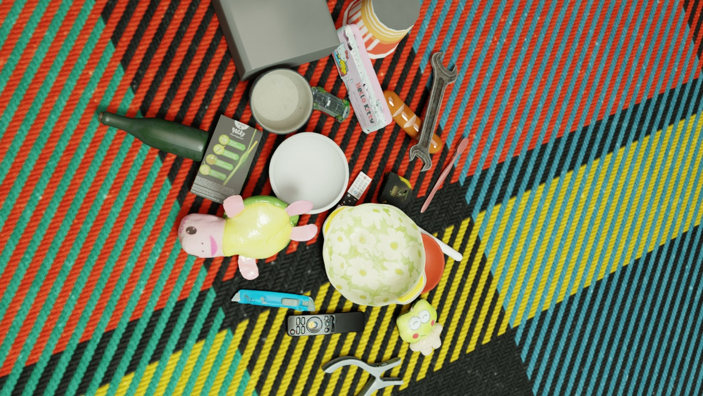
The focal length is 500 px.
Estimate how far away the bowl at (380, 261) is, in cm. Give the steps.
Opposite edges: (322, 254), (425, 254)
True size ≈ 19.4 cm
Size in pixels = 425 - 322 = 103 px
Distance = focal length × true size / size in pixels = 500 × 19.4 / 103 = 94.2 cm
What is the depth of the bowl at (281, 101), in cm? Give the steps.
Opposite edges: (281, 67), (281, 134)
True size ≈ 12.0 cm
Size in pixels = 134 - 67 = 67 px
Distance = focal length × true size / size in pixels = 500 × 12.0 / 67 = 89.6 cm
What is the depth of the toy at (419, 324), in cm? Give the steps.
Opposite edges: (408, 311), (438, 347)
True size ≈ 9.5 cm
Size in pixels = √((438 - 408)² + (347 - 311)²) = 47 px
Distance = focal length × true size / size in pixels = 500 × 9.5 / 47 = 101.1 cm
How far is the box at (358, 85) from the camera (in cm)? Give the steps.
Opposite edges: (339, 28), (378, 129)
True size ≈ 20.5 cm
Size in pixels = √((378 - 339)² + (129 - 28)²) = 108 px
Distance = focal length × true size / size in pixels = 500 × 20.5 / 108 = 94.9 cm
